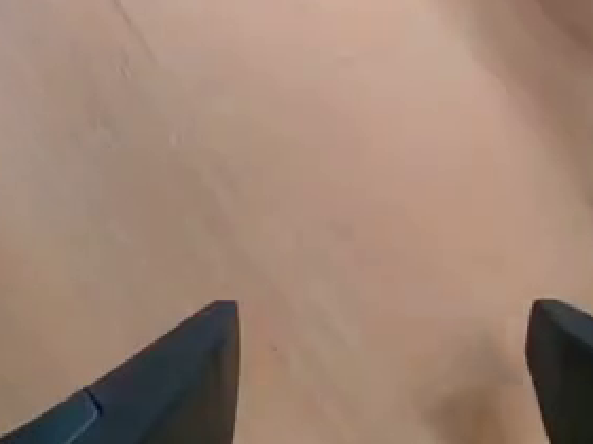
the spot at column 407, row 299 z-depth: 11.9 cm
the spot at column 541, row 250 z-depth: 11.4 cm
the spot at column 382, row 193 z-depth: 12.0 cm
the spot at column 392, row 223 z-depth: 11.9 cm
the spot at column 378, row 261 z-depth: 12.0 cm
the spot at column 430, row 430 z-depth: 11.7 cm
